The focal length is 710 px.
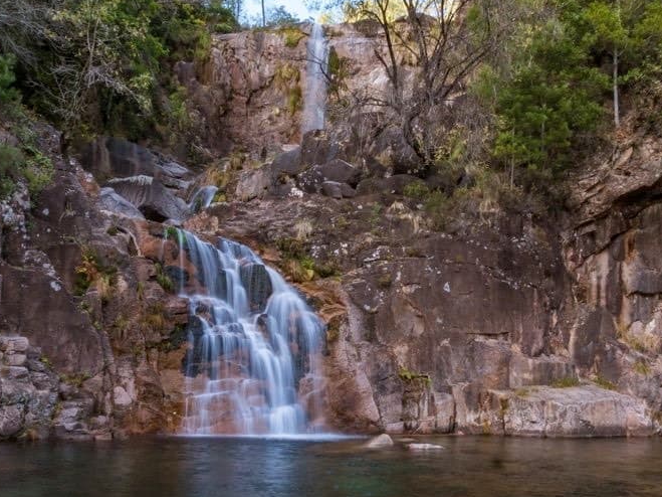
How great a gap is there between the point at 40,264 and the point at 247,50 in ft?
68.1

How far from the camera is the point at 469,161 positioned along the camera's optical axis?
865 inches

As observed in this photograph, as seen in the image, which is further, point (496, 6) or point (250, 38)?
point (250, 38)

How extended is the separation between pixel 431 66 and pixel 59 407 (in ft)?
49.9

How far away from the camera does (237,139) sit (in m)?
31.9

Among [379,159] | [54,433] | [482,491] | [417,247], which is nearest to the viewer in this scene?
[482,491]

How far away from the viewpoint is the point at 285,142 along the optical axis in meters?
31.2

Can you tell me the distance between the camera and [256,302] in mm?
17177

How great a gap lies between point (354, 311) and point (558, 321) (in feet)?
20.0

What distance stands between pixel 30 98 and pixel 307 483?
1588 cm

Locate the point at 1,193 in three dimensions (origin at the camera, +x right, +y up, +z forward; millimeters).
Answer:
(-6697, 1111, 14284)

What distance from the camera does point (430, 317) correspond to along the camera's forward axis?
1829 cm

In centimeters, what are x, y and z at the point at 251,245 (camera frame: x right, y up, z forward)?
(-221, 7, 1982)

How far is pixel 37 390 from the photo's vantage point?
499 inches

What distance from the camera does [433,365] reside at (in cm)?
1770

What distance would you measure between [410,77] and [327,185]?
10.2 m

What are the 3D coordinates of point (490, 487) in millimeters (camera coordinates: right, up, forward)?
(2028, -3032, 9254)

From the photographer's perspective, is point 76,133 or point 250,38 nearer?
point 76,133

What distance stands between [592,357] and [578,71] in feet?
28.7

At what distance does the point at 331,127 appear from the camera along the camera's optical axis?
24.2 metres

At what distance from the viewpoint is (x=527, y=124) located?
21.7 meters

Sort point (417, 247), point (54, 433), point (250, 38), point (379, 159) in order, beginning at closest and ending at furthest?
point (54, 433) → point (417, 247) → point (379, 159) → point (250, 38)

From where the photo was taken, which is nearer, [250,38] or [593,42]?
[593,42]
